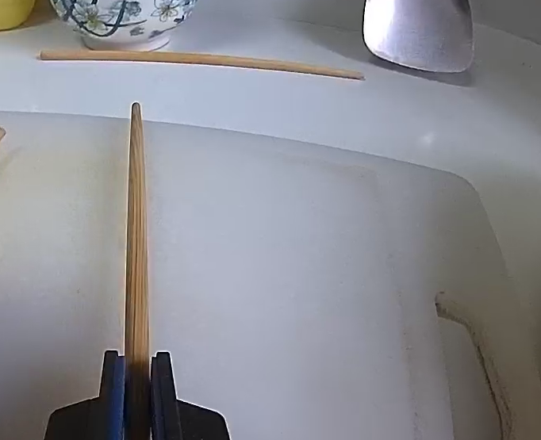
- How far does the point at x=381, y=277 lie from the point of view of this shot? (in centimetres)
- 19.1 centimetres
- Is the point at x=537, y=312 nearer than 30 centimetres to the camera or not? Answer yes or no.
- yes
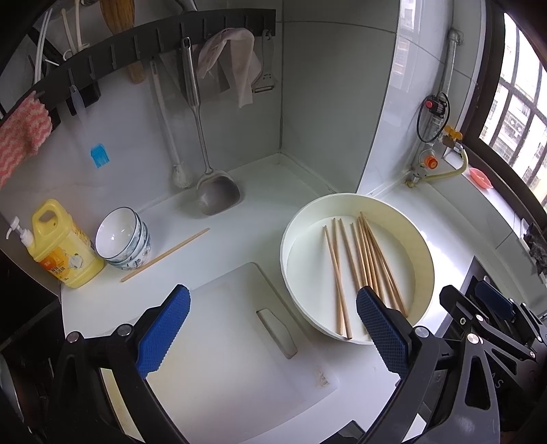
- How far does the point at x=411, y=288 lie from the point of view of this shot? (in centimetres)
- 33.7 centimetres
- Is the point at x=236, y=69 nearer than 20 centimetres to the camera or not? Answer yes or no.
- no
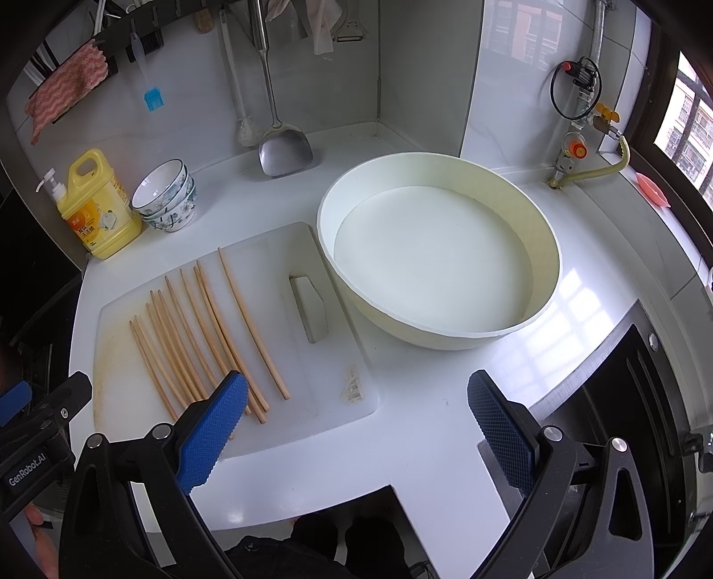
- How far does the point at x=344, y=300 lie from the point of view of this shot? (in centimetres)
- 32.2 centimetres
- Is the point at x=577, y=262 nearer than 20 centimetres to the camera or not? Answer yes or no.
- no
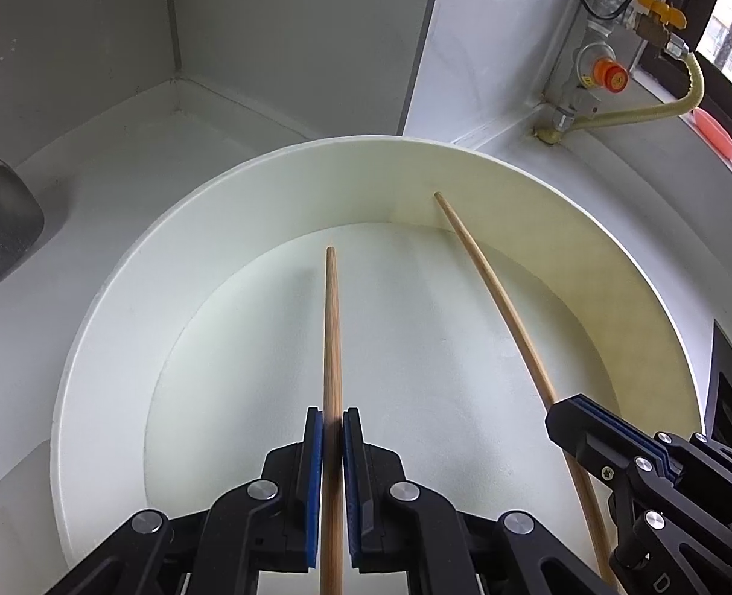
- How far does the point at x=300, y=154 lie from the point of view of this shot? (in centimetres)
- 17.1 centimetres
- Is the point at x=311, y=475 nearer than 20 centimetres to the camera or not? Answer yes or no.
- yes
